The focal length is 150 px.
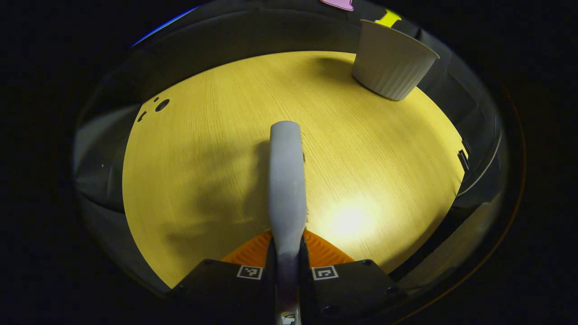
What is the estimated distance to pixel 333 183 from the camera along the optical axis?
0.187 metres

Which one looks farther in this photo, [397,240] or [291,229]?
[397,240]

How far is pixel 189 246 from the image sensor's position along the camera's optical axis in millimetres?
144

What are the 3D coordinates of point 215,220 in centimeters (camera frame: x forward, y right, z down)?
(16.3, -9.7, 8.4)

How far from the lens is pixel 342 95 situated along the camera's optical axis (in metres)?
0.255

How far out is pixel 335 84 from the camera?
0.270 meters

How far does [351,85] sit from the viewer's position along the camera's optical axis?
0.898 feet

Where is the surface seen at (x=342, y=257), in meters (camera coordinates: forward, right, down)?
(0.085, 0.043, 0.081)

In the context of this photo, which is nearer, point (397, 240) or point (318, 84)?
point (397, 240)

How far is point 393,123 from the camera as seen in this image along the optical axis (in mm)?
233

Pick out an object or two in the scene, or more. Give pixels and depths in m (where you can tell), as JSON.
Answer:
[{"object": "ribbed white garbage bin", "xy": [391, 67]}, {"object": "grey-handled small broom", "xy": [286, 180], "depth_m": 0.125}]

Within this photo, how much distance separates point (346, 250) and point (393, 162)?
176 mm

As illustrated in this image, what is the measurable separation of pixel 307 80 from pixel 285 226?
1.061 ft

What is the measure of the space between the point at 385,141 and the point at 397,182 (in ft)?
0.276

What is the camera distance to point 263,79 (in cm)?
26.8

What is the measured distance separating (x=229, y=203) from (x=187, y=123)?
0.200 metres

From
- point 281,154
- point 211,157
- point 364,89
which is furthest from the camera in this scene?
point 364,89

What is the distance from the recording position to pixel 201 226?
15.8 centimetres
